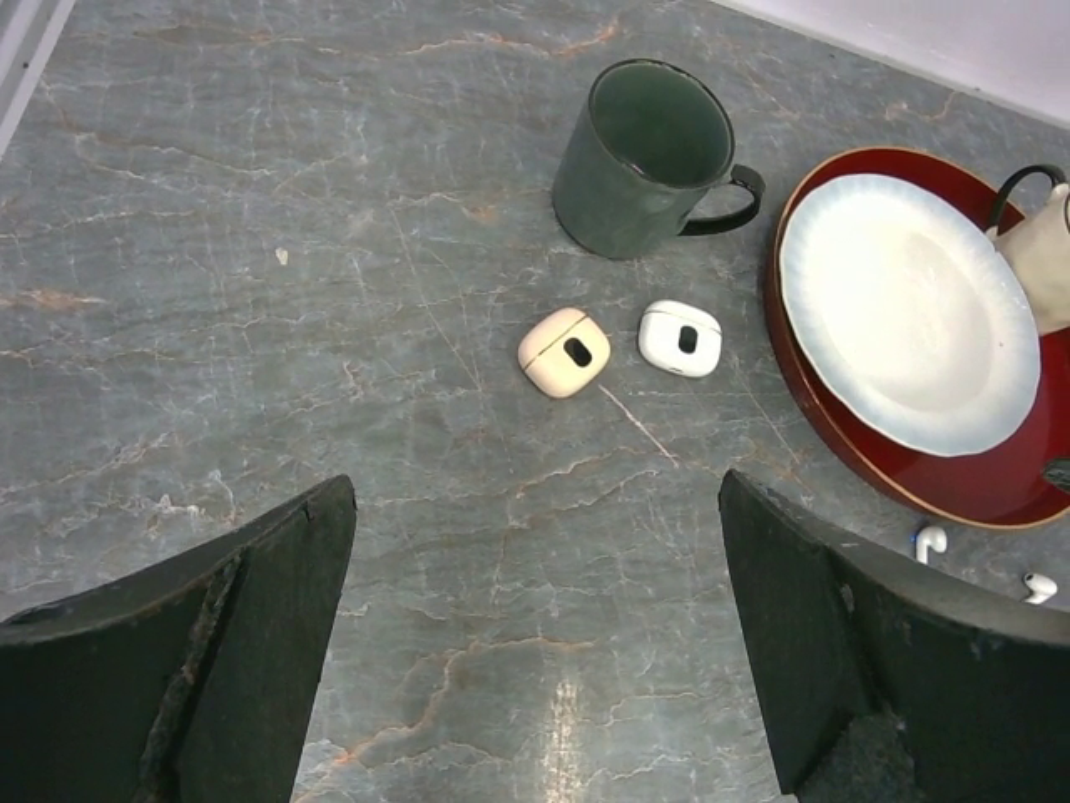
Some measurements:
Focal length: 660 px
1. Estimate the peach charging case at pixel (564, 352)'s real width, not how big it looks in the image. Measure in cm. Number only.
5.1
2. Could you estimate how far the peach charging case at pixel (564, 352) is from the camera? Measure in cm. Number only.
37.8
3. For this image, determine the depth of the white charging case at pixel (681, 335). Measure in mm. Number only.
405
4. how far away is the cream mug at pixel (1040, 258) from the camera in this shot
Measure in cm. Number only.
46.0
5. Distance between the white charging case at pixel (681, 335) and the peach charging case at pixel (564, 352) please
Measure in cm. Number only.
7.9
